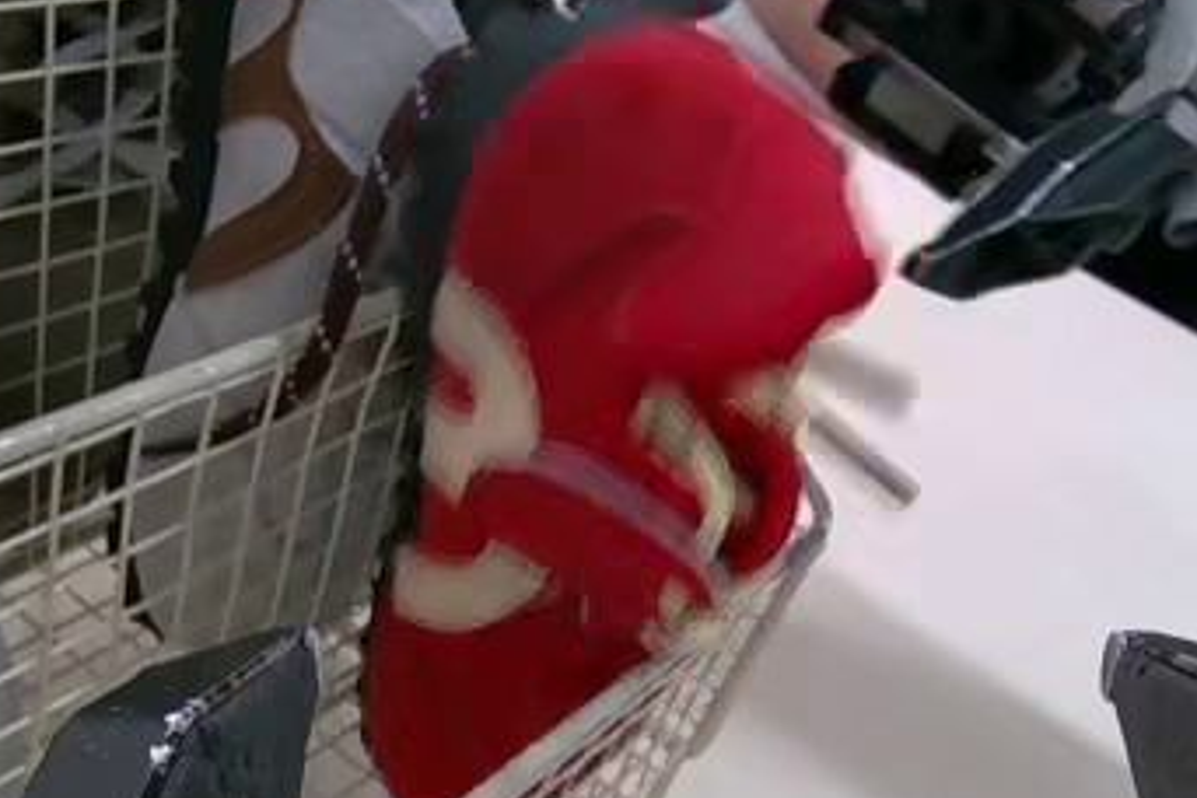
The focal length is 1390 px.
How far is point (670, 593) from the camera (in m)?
0.202
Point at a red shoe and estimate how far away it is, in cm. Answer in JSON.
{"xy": [659, 250], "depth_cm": 17.9}
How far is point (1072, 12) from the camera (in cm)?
25.3
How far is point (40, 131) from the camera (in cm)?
24.4
